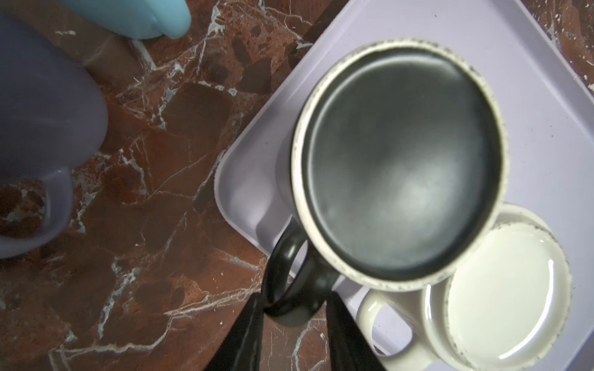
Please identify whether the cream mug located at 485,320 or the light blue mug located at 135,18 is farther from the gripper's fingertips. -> the light blue mug
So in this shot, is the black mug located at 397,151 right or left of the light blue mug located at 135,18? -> right
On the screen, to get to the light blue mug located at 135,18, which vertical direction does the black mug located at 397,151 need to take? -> up
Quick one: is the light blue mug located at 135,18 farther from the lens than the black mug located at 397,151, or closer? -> farther
